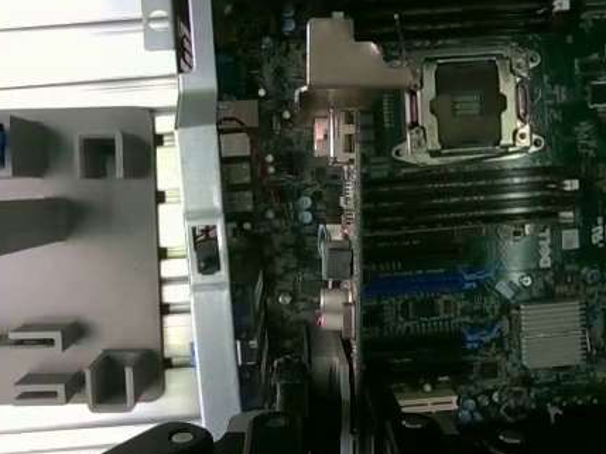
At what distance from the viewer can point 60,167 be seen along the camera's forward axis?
1.251 ft

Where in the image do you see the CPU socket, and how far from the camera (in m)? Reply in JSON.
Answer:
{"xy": [473, 101], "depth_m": 0.365}

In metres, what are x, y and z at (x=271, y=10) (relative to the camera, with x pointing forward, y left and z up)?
(0.361, 0.020, 0.141)

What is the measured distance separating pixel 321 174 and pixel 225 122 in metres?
0.073

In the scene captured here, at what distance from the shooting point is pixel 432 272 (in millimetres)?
377

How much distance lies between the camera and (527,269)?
0.379 m

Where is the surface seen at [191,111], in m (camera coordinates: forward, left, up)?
(0.226, 0.045, 0.047)

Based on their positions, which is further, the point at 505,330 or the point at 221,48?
the point at 505,330

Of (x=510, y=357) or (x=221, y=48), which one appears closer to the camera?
(x=221, y=48)

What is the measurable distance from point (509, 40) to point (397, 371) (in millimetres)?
234

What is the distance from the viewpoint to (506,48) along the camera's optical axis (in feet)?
1.195

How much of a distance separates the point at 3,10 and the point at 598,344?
0.471 meters

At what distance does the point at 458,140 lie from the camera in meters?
0.367

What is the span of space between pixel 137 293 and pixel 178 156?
0.197 meters

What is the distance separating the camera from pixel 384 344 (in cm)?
38.2

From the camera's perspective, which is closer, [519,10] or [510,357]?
[519,10]

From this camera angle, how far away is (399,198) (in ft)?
1.218

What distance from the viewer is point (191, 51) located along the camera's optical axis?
0.232m
